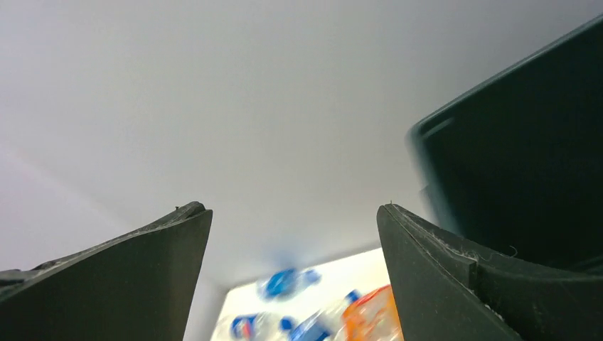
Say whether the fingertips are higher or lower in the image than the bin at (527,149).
lower
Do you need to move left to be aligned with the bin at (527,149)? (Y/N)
N
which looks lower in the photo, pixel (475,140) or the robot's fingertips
the robot's fingertips
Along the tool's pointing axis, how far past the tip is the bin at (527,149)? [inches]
6.5 in
